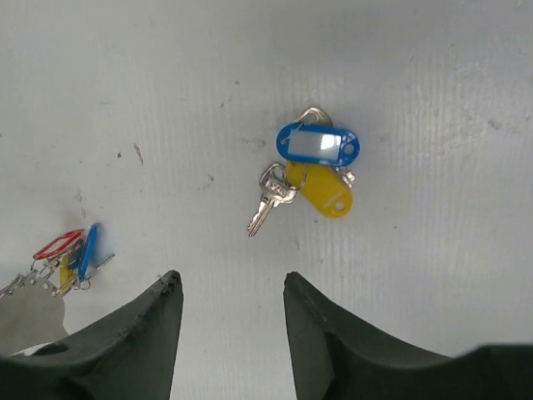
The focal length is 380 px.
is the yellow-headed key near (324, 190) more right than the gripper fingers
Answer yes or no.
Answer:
Yes.
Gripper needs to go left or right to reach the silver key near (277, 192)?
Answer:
Right.
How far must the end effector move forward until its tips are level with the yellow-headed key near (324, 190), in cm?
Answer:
Approx. 8.5 centimeters.
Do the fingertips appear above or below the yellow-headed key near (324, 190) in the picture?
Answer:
Below.
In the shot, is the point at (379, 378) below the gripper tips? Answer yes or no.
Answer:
Yes.
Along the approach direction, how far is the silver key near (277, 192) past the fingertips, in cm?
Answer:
Approx. 9.3 centimeters.
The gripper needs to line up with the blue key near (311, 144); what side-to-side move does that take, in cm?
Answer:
4.5 centimeters right.
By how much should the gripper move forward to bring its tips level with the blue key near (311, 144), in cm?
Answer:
Approx. 10.0 centimeters.
